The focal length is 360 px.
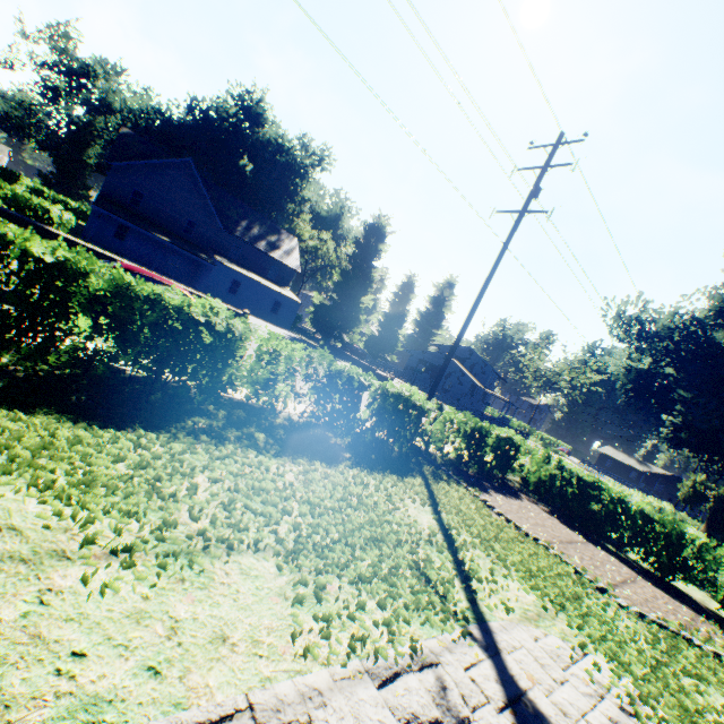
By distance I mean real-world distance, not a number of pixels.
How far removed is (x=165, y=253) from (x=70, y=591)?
4084cm

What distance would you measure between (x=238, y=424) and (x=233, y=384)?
0.80 m

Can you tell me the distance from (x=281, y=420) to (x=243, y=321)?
8.16ft

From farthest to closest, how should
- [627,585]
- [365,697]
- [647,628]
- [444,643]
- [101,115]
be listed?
[101,115] > [627,585] > [647,628] > [444,643] > [365,697]

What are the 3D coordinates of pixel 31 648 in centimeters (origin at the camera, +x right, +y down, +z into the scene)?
(-193, 167, 211)

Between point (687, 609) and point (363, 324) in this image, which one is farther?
point (363, 324)

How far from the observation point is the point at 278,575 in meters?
3.62

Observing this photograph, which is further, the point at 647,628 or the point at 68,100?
the point at 68,100

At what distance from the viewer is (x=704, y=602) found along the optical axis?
35.8 ft

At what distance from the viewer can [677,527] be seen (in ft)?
35.7

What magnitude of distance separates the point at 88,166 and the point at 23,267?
283 feet

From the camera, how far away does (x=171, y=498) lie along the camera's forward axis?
3.96 metres

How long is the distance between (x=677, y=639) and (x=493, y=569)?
4180 mm

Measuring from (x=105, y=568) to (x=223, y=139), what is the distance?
198 ft

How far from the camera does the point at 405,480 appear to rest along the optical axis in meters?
8.36

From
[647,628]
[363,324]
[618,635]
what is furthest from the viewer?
[363,324]

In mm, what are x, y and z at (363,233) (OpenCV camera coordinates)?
(182, -13766, 38812)

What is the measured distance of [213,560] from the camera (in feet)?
10.9

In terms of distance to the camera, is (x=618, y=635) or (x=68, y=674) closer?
(x=68, y=674)

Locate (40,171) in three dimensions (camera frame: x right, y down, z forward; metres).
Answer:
(-57.40, -34.00, 64.56)

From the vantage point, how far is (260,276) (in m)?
41.3

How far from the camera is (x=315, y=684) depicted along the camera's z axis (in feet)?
8.86

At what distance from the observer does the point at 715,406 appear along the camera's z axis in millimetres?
19312
